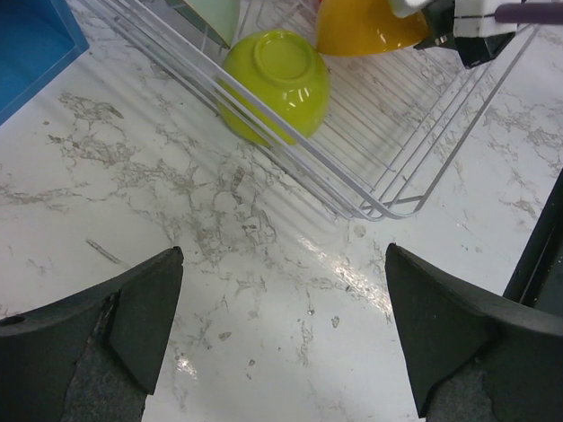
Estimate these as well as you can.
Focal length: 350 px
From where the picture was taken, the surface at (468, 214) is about 38.7 centimetres away.
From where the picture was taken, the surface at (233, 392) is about 30.4 centimetres away.
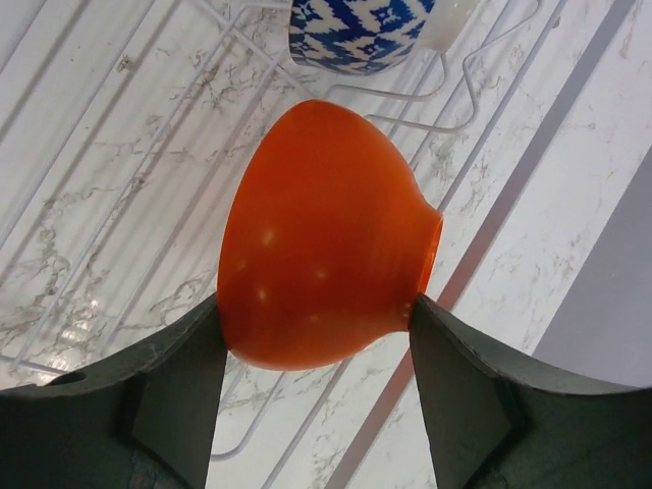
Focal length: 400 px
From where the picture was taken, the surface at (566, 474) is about 5.6 centimetres away.
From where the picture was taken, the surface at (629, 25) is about 36.6 centimetres away.
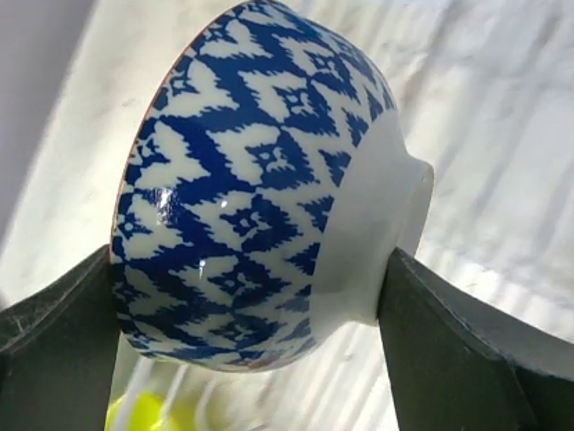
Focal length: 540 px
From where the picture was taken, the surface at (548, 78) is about 33.7 centimetres away.
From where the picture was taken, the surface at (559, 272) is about 31.8 centimetres away.
